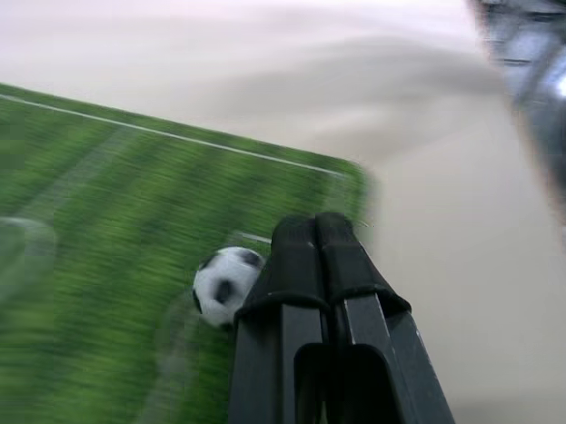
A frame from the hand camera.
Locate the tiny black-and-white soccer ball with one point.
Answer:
<224, 285>
